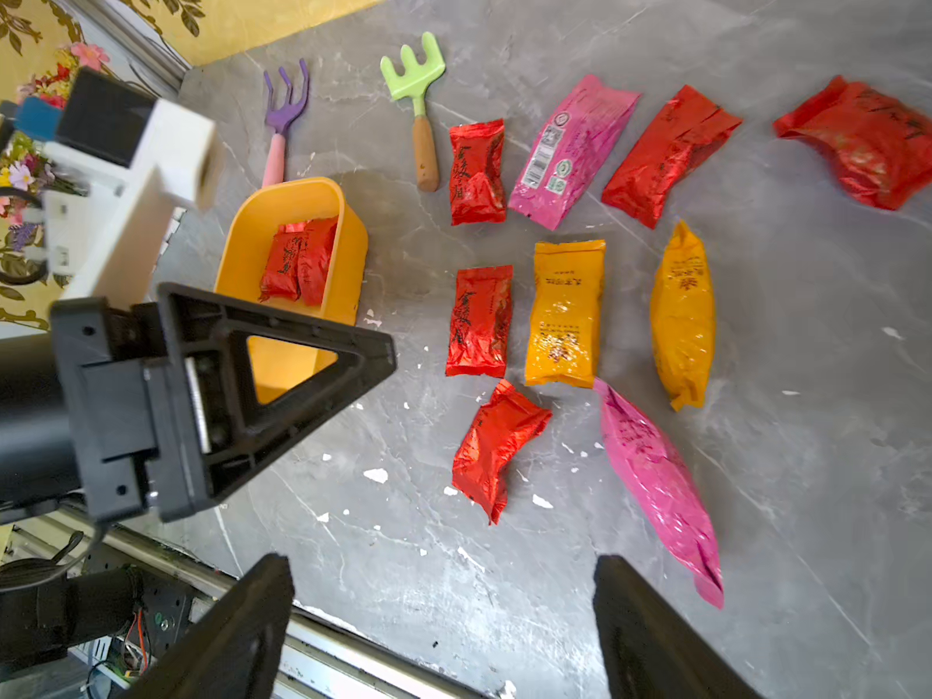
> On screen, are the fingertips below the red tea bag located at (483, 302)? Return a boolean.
True.
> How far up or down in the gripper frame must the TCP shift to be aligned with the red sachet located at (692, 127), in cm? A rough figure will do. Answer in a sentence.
In the gripper's frame, the red sachet located at (692, 127) sits relative to its pointing line, up or down, at 10 cm up.
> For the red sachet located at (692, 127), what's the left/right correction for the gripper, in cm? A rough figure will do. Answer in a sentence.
For the fingers to line up with the red sachet located at (692, 127), the hand should shift 20 cm to the right.
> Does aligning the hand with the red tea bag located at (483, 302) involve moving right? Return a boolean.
True
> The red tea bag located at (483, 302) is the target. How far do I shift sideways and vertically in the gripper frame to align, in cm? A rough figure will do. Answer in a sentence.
The sideways and vertical offset from the gripper's axis to the red tea bag located at (483, 302) is 4 cm to the right and 3 cm down.
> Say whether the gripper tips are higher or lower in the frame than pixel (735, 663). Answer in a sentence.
The gripper tips are higher in the frame.
